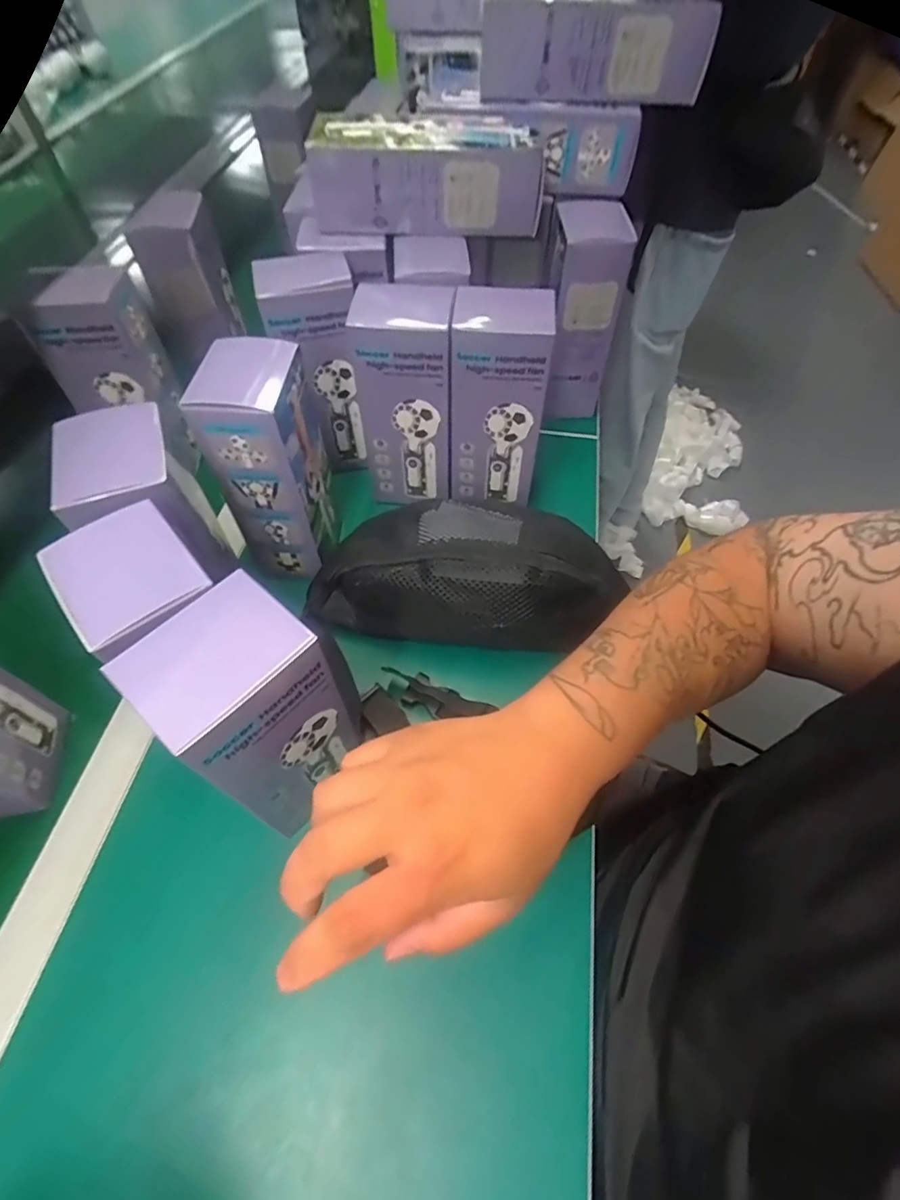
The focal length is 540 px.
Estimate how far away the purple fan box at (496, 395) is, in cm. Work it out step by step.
Edge pixels: (506, 288), (493, 500)
Real size ≈ 19.5 cm
Apparent size = √((506 − 493)² + (500 − 288)²) = 212 px
Depth = focal length × real size / apparent size = 540 × 19.5 / 212 = 49.7 cm
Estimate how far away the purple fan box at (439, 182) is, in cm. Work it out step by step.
Edge pixels: (308, 174), (544, 177)
Real size ≈ 20.9 cm
Apparent size = √((544 − 308)² + (177 − 174)²) = 236 px
Depth = focal length × real size / apparent size = 540 × 20.9 / 236 = 47.8 cm
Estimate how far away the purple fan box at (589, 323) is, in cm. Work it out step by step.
Edge pixels: (596, 199), (582, 417)
Real size ≈ 23.2 cm
Apparent size = √((596 − 582)² + (417 − 199)²) = 218 px
Depth = focal length × real size / apparent size = 540 × 23.2 / 218 = 57.5 cm
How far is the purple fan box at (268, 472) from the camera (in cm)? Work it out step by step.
Edge pixels: (226, 337), (300, 577)
Real size ≈ 20.9 cm
Apparent size = √((300 − 226)² + (577 − 337)²) = 251 px
Depth = focal length × real size / apparent size = 540 × 20.9 / 251 = 45.0 cm
